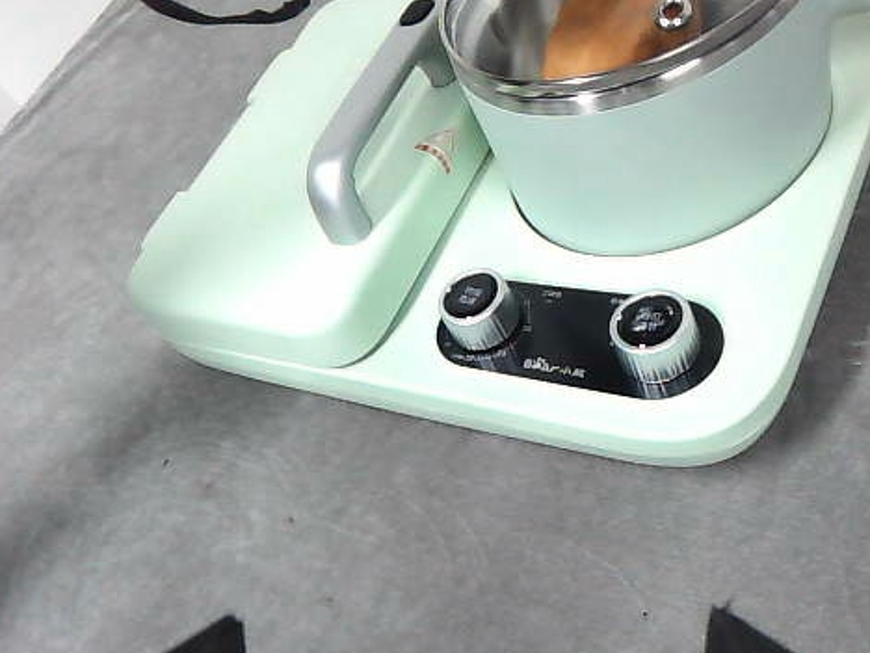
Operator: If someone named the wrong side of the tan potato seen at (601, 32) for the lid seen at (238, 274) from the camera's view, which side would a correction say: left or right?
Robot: left
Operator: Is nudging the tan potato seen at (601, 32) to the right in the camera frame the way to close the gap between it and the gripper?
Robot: no
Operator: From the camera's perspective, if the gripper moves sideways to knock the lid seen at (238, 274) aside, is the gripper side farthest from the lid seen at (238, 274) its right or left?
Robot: right
